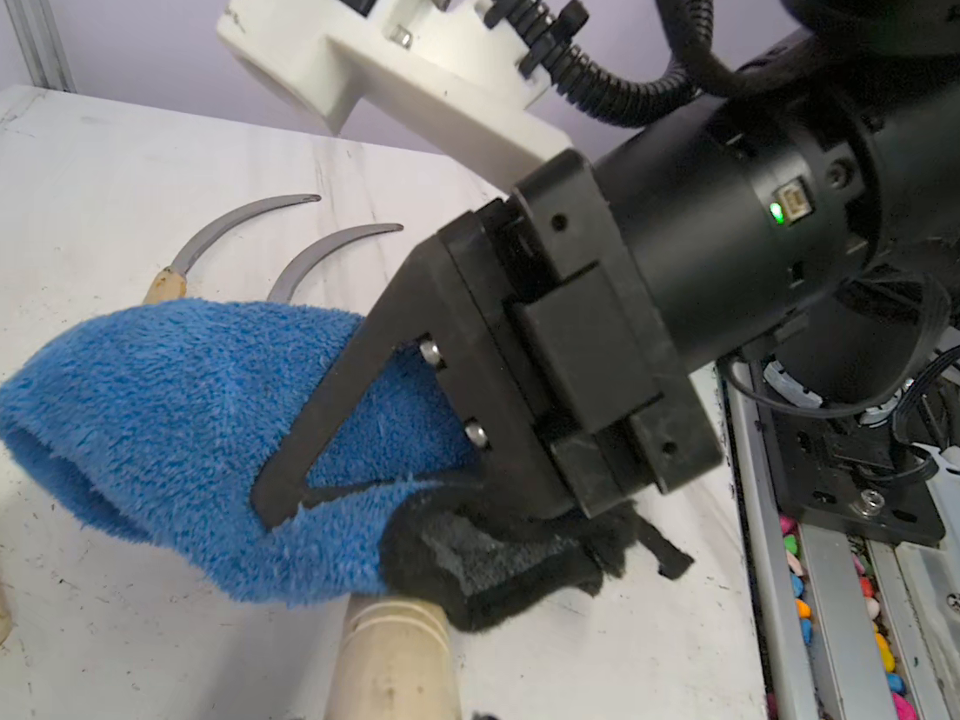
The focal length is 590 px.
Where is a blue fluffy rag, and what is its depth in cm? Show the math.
Pixel: (173, 412)
Opposite edges: (170, 549), (292, 306)
Size in pixels = √((292 − 170)² + (549 − 306)²) = 272 px
Real size ≈ 6.8 cm
Depth = focal length × real size / size in pixels = 590 × 6.8 / 272 = 14.8 cm
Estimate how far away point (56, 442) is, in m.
0.153
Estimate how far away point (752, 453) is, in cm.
31.9
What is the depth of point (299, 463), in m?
0.152
